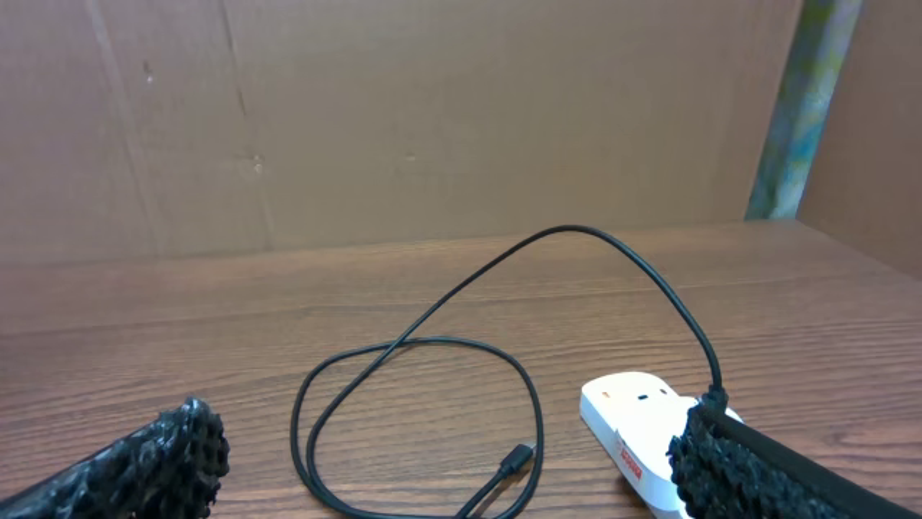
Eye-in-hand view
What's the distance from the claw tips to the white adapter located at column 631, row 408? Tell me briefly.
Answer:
26.0 cm from the fingertips.
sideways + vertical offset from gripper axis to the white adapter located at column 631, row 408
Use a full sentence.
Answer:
It's 11.7 cm to the right and 15.3 cm down in the gripper's frame.
